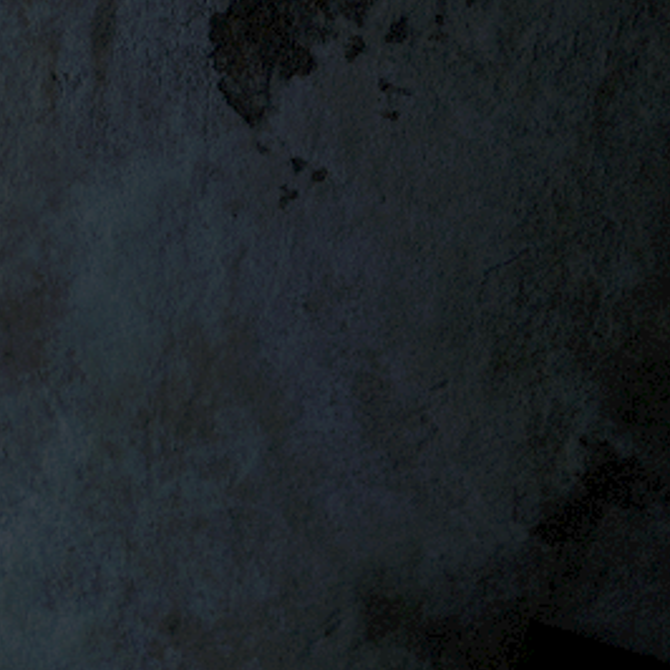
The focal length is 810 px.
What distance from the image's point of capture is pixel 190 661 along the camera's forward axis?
1398 mm

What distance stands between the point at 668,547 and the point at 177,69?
89 cm

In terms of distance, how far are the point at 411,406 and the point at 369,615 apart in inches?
14.4

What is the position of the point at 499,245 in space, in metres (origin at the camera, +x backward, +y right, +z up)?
(-0.99, 0.20, 0.11)

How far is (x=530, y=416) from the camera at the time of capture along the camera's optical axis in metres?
1.07

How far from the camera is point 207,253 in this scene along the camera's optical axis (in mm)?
1088

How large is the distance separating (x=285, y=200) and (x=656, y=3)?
49 centimetres

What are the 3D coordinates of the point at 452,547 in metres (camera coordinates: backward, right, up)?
(-1.18, 0.16, -0.29)

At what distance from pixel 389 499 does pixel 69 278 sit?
0.56 metres

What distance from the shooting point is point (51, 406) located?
4.14 feet

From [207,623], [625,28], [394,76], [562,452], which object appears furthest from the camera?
[207,623]

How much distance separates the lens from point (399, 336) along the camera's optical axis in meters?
1.07

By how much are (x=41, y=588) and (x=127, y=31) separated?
951mm

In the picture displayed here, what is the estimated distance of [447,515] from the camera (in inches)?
45.6

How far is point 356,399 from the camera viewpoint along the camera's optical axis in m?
1.12

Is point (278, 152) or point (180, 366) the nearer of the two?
point (278, 152)

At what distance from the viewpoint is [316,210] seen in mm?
1025

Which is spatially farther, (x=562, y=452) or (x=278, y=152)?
(x=562, y=452)

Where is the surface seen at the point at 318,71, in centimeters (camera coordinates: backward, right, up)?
(-95, -2, 32)

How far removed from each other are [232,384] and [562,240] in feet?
1.63

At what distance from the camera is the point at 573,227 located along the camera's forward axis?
3.14 feet

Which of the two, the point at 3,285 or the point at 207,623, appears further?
the point at 207,623

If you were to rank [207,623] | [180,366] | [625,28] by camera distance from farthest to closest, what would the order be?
[207,623] > [180,366] > [625,28]
